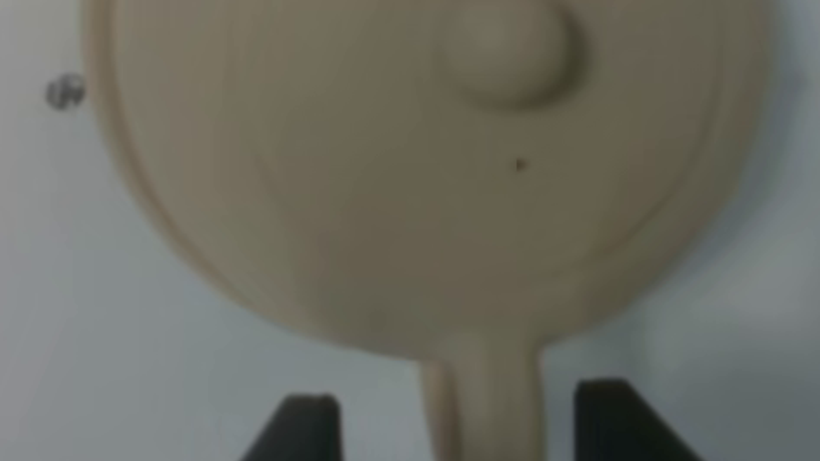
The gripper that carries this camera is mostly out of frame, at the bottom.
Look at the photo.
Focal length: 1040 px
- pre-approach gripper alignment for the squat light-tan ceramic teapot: 0.011m right, 0.036m up
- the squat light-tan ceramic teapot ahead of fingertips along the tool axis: 0.054m
